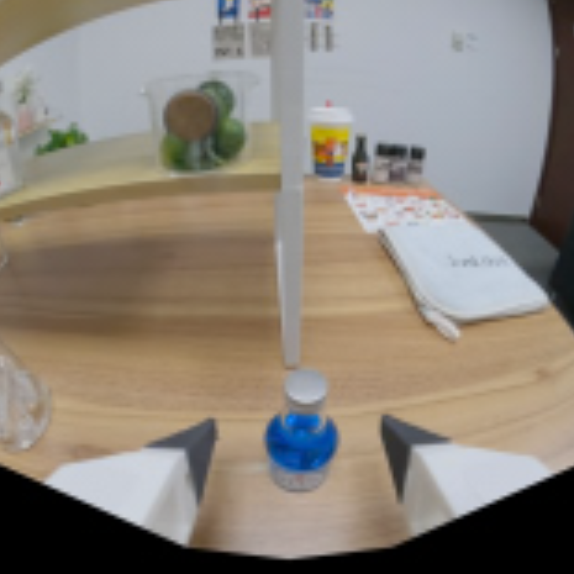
Depth estimate for the white vertical post @ (x=290, y=131), please. Measure in inches. Just the number. -> 5.8
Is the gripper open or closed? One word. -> Open
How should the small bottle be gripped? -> Gently, around its body, keeping it upright.
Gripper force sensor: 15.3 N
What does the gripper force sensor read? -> The gripper force sensor reads 15.3 N.
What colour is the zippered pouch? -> The zippered pouch is white.
